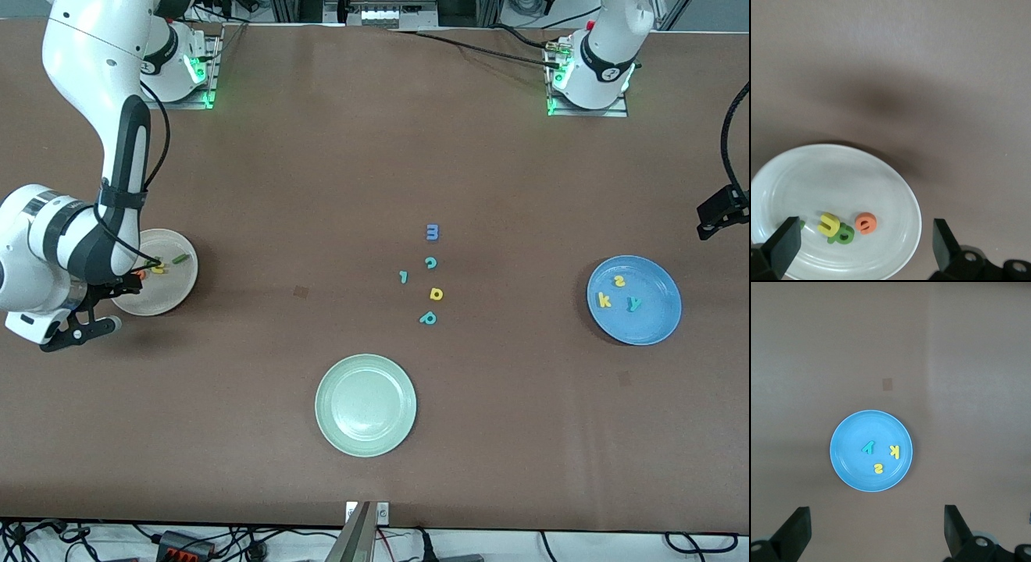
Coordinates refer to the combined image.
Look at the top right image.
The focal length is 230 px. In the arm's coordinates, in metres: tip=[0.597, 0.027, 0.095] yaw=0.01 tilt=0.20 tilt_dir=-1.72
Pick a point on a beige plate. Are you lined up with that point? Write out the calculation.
Beige plate: at (888, 193)
Spot straight below the gripper: (875, 170)
Gap right in the picture ~ 0.014 m
Gap up in the picture ~ -0.031 m
Picture right, in the arm's axes = (cos(yaw), sin(yaw)) = (cos(0.01), sin(0.01)) = (1.000, 0.010)
Picture up, in the arm's axes = (-sin(yaw), cos(yaw)) = (-0.010, 1.000)
Move = gap right * picture right + gap up * picture up = 0.014 * (1.000, 0.010) + (-0.031) * (-0.010, 1.000) = (0.014, -0.031) m
New position = tip + move = (0.597, 0.027) + (0.014, -0.031) = (0.611, -0.004) m
Distance to move = sqrt(0.014**2 + (-0.031)**2) = 0.034 m
Lined up (within 0.02 m)? 0.034 >= 0.02, so no
